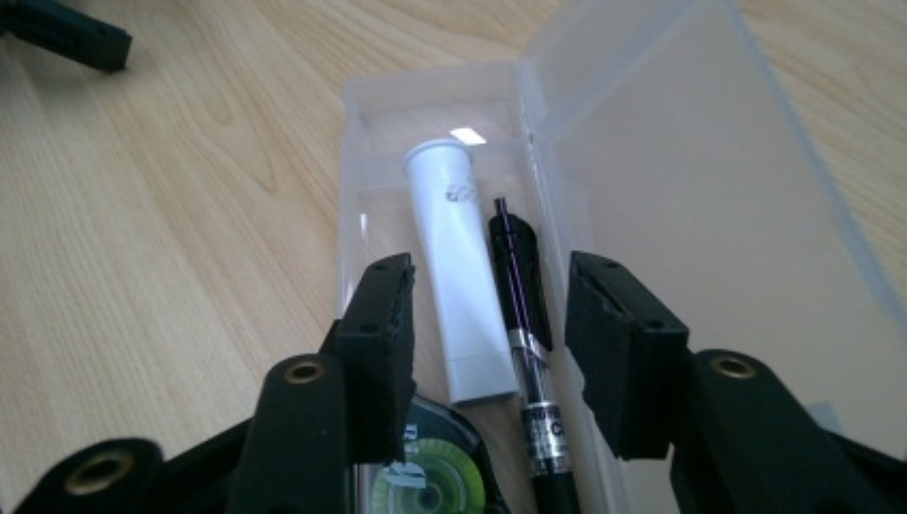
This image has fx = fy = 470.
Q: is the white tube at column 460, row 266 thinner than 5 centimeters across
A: Yes
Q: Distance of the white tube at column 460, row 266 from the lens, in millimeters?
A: Close to 150 millimeters.
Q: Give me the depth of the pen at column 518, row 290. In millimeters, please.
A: That's 156 millimeters.
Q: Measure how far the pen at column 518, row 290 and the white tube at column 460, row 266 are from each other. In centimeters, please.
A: They're about 2.2 centimeters apart.
